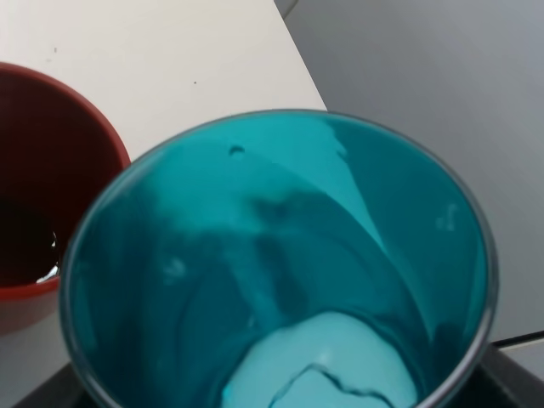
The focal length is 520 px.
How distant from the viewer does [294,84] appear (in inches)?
15.31

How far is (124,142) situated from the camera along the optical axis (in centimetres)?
30.0

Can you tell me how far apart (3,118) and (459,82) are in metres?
0.340

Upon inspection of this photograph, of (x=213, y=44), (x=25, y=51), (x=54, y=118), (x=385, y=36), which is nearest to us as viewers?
(x=54, y=118)

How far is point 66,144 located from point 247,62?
0.609 ft

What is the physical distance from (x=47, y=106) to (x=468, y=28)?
0.326 metres

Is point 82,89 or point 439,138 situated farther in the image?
point 439,138

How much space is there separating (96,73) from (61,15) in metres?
0.042

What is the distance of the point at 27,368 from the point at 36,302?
86 mm

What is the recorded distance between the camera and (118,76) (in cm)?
31.4

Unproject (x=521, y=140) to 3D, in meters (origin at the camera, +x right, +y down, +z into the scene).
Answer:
(0.189, -0.049, 0.398)

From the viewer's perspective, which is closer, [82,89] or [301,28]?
[82,89]

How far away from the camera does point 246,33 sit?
1.253ft

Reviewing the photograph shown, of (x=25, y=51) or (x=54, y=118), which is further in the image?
(x=25, y=51)

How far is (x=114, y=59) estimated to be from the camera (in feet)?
1.039

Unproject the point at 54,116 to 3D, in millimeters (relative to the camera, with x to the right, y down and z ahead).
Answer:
(-87, -35, 208)

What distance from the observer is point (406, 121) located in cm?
46.6

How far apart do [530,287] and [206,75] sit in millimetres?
307

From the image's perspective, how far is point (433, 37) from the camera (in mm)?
426

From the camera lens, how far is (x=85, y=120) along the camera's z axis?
20.3cm

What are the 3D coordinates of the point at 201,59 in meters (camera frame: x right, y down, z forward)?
(-0.049, -0.098, 0.350)

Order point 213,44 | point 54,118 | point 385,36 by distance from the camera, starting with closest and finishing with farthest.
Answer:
point 54,118 < point 213,44 < point 385,36

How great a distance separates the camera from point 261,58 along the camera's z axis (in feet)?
1.248
